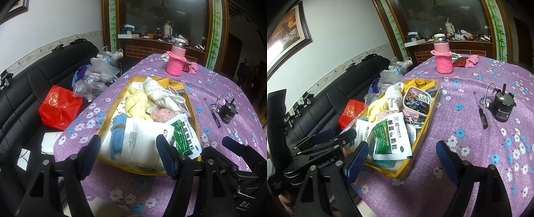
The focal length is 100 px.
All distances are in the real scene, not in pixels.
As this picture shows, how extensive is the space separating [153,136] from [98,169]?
4.59 inches

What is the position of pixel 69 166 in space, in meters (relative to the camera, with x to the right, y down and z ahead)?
(-0.045, 0.044, 0.061)

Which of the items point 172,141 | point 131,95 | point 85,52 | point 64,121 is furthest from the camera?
point 85,52

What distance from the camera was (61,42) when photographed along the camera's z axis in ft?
2.803

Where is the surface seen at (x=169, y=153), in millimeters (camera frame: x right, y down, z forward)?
(36, 39, 80)

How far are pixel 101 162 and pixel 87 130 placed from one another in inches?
3.39

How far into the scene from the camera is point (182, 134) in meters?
0.142

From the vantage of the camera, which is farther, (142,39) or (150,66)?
(142,39)

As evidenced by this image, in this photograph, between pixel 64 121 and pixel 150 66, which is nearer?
pixel 150 66

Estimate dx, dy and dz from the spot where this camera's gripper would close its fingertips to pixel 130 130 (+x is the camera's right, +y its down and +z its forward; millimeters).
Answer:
(4, -3, 30)

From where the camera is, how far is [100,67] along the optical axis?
0.852m

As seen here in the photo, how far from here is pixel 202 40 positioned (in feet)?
2.854

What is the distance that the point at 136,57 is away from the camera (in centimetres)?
127.5

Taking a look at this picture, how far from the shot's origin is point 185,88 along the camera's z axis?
0.279 metres

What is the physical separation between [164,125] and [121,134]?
6.9cm

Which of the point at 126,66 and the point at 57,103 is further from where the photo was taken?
the point at 126,66

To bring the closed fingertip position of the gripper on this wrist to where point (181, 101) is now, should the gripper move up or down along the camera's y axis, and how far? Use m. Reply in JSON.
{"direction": "up", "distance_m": 0.050}

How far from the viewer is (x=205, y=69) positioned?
56.4cm

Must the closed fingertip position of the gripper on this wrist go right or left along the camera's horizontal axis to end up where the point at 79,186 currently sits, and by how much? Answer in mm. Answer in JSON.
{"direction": "left", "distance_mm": 30}

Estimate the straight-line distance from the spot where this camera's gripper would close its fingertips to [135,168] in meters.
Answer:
0.061

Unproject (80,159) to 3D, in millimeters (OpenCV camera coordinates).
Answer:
(-40, 41, 72)

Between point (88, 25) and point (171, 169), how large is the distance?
176.2cm

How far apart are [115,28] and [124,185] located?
1.710 m

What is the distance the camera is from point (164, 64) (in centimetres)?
54.5

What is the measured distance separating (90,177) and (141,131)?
12.7cm

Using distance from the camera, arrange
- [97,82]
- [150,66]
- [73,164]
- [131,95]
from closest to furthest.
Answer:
1. [73,164]
2. [131,95]
3. [150,66]
4. [97,82]

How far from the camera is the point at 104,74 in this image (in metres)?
0.916
